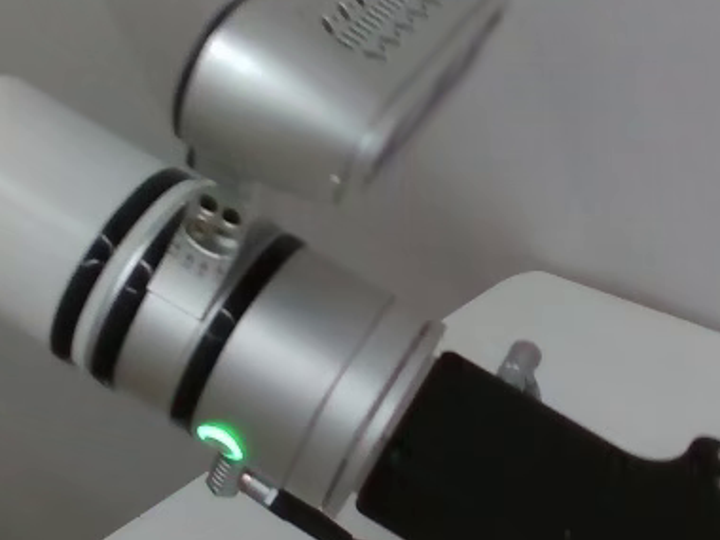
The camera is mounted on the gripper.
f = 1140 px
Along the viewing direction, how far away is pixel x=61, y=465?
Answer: approximately 142.2 centimetres
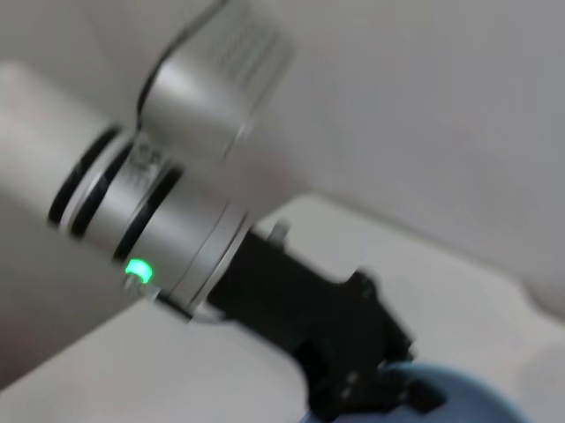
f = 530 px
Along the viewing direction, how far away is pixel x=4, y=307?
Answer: approximately 130.7 centimetres
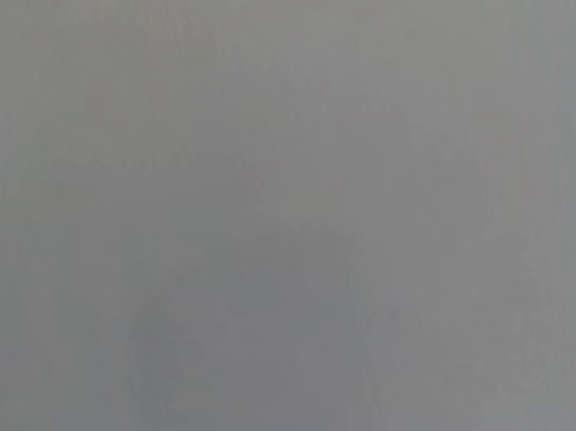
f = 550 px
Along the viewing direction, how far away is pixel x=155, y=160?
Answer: approximately 48.3 centimetres
